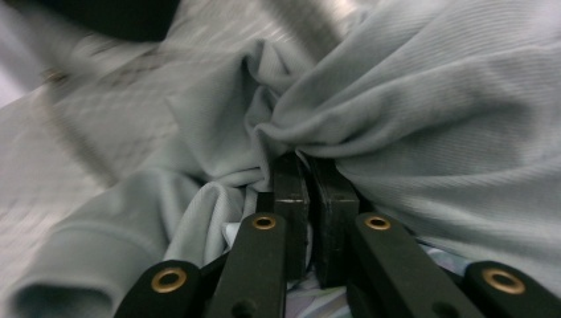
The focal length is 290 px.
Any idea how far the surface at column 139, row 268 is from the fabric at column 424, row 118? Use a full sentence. Measured in 3D, the distance from the surface at column 139, row 268 to the fabric at column 424, row 118 is 9.4 centimetres.
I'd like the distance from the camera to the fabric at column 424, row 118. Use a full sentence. The range from the camera to the fabric at column 424, row 118 is 6.7 centimetres.
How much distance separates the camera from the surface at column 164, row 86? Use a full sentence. The camera sees the surface at column 164, row 86 at a depth of 17.0 centimetres.
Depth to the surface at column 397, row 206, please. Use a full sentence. The surface at column 397, row 206 appears at a camera distance of 7.8 centimetres.
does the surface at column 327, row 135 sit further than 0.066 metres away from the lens Yes.
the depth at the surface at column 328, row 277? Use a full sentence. Looking through the camera, the surface at column 328, row 277 is about 7.9 centimetres away.
